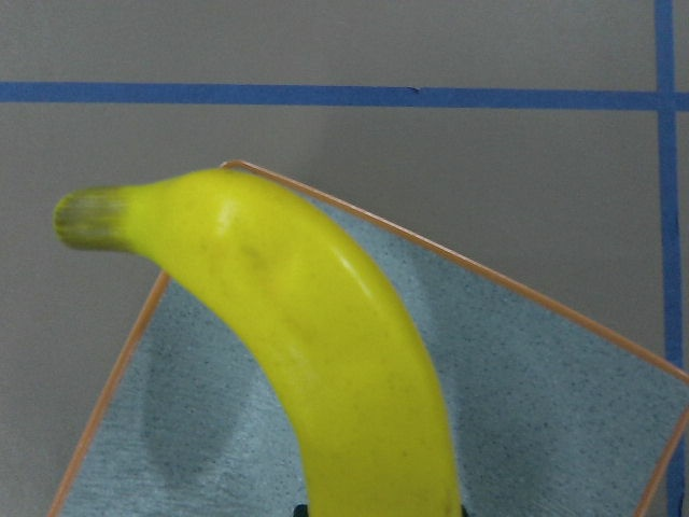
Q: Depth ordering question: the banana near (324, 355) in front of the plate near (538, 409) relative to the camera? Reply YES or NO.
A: YES
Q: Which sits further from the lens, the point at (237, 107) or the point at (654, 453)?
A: the point at (237, 107)
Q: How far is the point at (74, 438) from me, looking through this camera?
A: roughly 0.250 m
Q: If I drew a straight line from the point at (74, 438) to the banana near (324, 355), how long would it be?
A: roughly 0.195 m
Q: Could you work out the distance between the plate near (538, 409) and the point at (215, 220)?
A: roughly 0.157 m
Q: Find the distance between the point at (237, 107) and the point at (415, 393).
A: roughly 0.187 m
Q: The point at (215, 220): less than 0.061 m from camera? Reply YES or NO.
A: NO
